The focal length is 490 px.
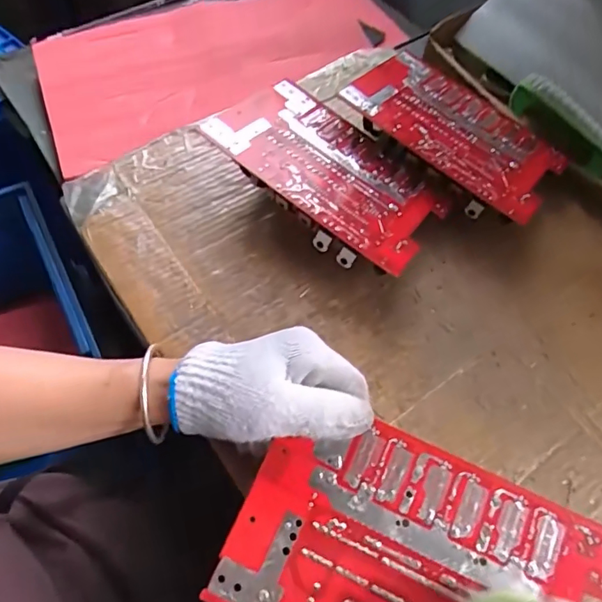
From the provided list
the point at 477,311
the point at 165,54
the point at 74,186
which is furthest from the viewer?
the point at 165,54

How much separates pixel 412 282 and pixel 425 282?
0.038ft

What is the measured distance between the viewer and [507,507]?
27.8cm

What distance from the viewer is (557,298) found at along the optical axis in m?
0.408

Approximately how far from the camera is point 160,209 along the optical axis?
435mm

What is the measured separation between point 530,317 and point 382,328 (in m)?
0.124

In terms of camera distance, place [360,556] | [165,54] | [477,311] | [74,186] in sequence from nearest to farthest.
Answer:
[360,556] → [477,311] → [74,186] → [165,54]

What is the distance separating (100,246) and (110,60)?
0.394 m

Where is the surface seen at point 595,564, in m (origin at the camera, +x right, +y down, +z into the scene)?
(0.162, 0.145, 0.269)

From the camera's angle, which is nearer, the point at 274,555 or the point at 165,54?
the point at 274,555

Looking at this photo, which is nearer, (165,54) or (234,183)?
(234,183)

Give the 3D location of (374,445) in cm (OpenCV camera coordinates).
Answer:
(4.4, 8.5, 28.9)

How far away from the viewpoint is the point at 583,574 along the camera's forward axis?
267 mm

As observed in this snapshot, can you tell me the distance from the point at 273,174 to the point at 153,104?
30.5cm

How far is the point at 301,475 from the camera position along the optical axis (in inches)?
11.23

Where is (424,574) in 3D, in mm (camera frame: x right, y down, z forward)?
(67, 150, 267)

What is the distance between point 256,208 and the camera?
44.3cm

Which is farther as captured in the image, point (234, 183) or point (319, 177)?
point (234, 183)

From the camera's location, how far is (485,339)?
0.389 meters

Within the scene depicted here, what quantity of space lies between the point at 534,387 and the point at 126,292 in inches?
12.93

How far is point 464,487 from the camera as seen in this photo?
281mm

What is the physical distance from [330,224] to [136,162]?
20.5 cm

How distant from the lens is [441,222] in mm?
420
